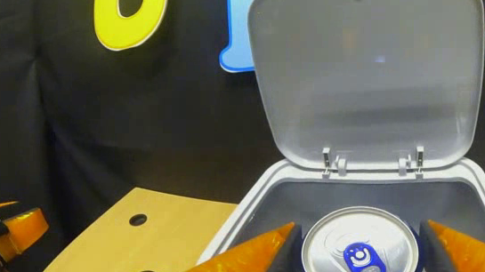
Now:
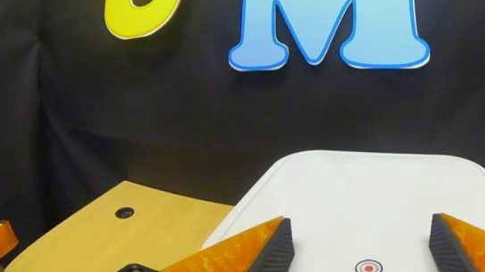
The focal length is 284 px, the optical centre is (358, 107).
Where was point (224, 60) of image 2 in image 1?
[216, 62]
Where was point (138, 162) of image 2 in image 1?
[145, 168]
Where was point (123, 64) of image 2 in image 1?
[119, 74]
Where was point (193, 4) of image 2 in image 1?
[179, 9]
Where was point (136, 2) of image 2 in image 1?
[124, 12]
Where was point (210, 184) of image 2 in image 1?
[216, 185]
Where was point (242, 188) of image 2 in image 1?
[245, 187]
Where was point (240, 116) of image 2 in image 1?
[239, 116]
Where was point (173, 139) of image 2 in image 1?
[176, 144]
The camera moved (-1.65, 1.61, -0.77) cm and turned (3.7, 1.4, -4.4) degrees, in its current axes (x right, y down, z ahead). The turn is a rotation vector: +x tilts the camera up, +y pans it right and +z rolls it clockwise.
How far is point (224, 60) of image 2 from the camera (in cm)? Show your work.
Match in image 1: (216, 62)
Lens distortion: too large to triangulate
Depth by eye ≈ 47.1 cm
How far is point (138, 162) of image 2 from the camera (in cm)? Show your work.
Match in image 1: (145, 168)
Lens distortion: too large to triangulate
Depth by eye ≈ 54.0 cm
